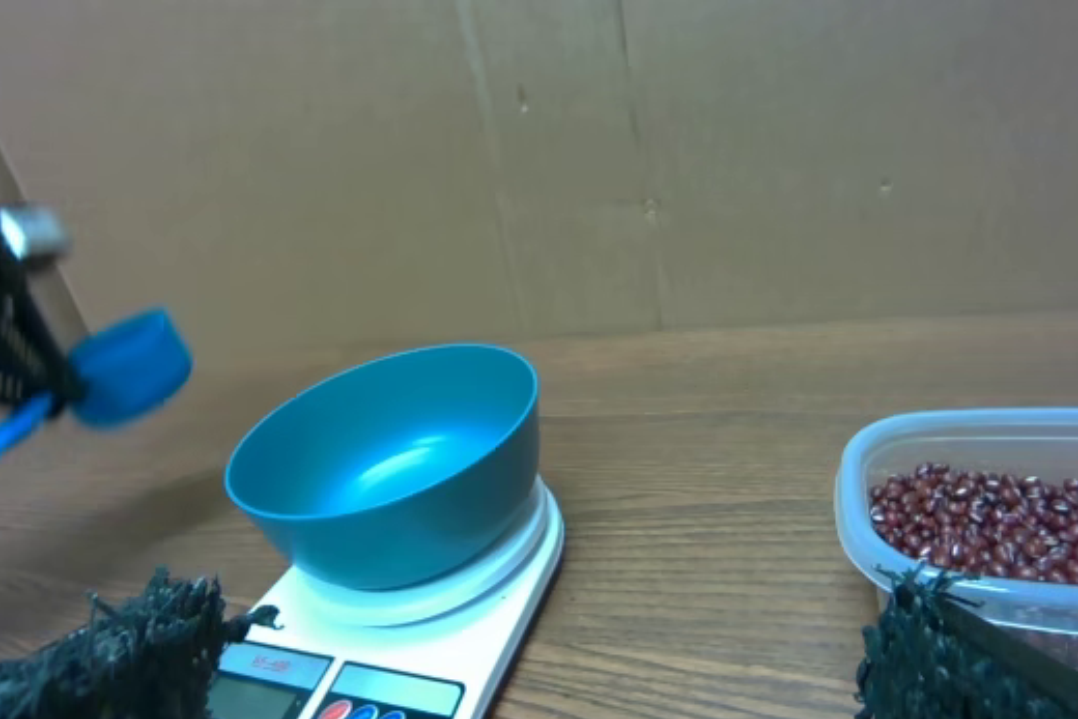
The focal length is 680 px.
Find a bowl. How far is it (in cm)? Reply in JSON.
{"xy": [380, 475], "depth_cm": 42.1}
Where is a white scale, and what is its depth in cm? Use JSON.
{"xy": [380, 666], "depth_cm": 30.9}
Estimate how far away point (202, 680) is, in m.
0.090
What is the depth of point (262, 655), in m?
0.331
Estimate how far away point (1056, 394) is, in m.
0.426
